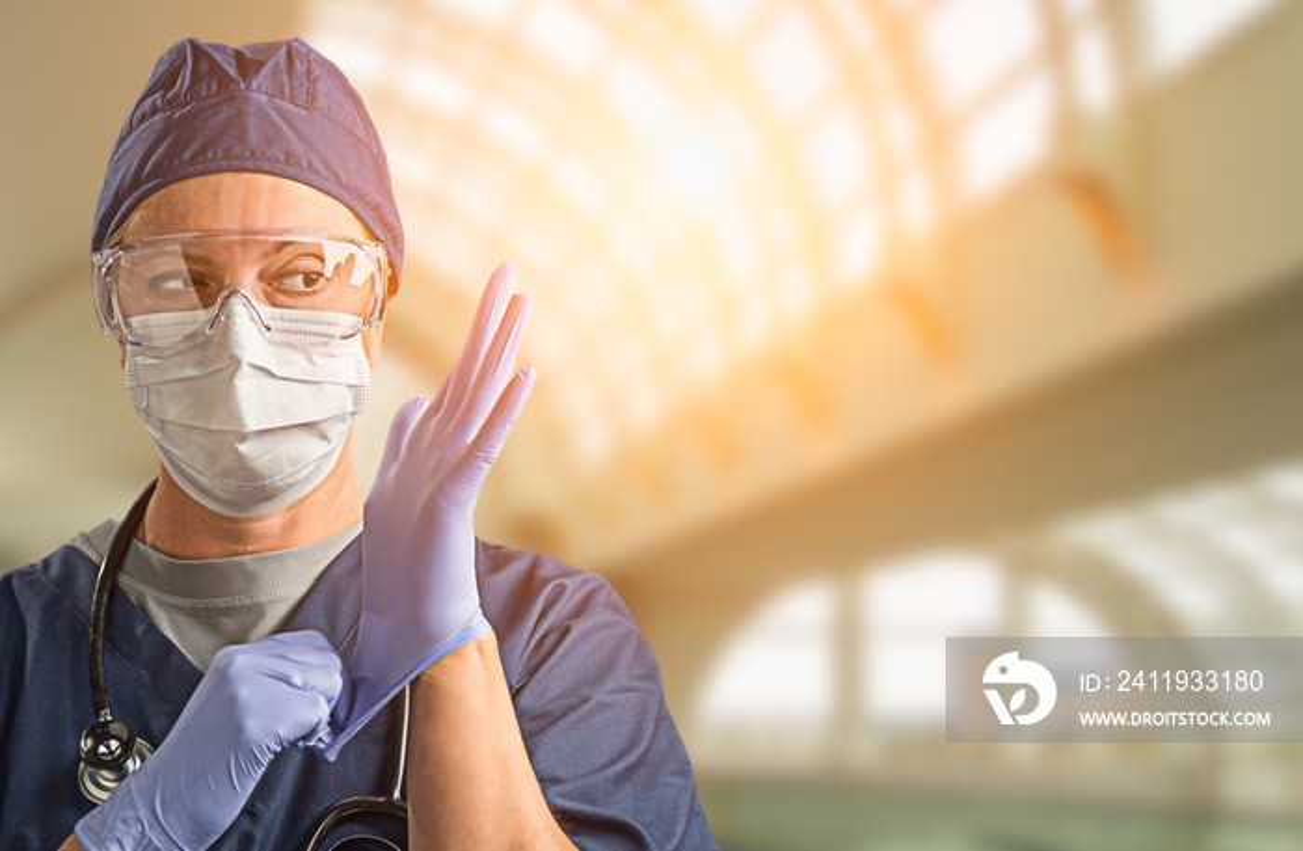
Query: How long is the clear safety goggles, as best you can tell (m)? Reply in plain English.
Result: Probably 0.165 m.
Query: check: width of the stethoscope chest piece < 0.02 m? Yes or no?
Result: No.
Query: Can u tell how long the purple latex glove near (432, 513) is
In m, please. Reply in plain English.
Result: 0.288 m, roughly.
